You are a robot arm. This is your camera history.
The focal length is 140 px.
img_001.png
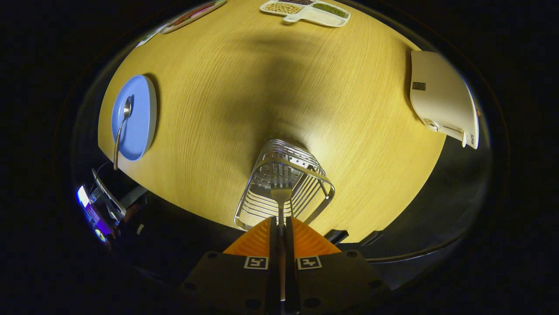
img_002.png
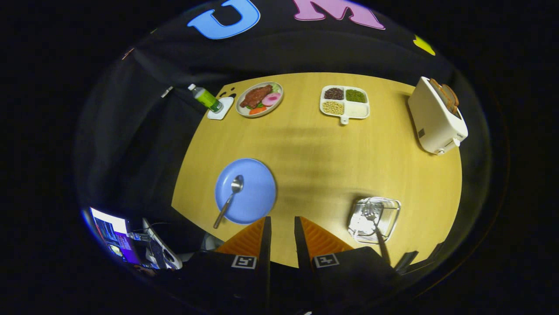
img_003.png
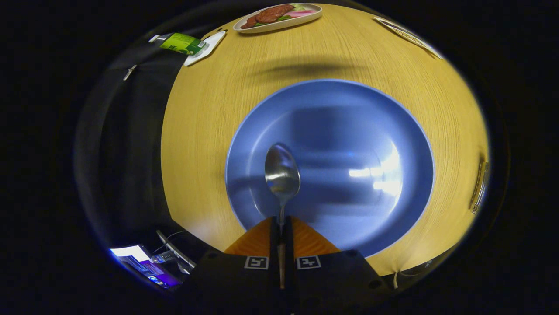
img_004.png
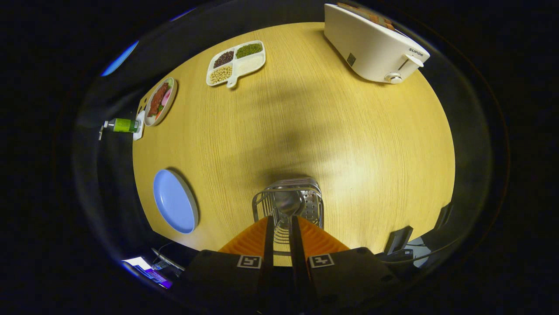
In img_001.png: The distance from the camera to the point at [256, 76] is 16 cm.
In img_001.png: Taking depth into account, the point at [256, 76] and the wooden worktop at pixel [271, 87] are 3 cm apart.
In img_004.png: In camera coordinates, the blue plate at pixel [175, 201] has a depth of 31 cm.
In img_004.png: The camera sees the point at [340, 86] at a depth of 21 cm.
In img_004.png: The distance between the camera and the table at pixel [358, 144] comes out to 21 cm.
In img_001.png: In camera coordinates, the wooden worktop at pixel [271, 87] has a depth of 17 cm.
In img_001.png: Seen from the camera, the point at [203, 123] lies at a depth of 19 cm.
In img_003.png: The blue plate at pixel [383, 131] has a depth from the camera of 11 cm.
